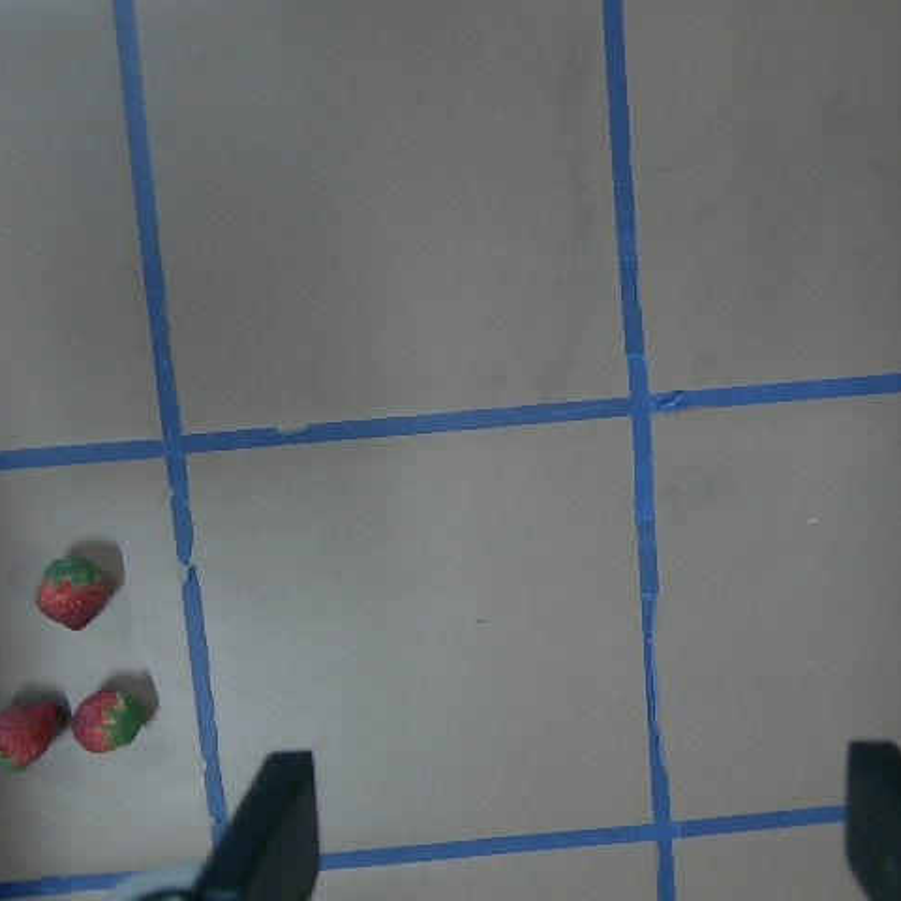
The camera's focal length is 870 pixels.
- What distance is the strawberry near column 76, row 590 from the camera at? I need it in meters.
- 0.431 metres.
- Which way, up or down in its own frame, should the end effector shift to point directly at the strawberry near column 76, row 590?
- Down.
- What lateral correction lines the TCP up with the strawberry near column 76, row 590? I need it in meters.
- Left: 0.230 metres.
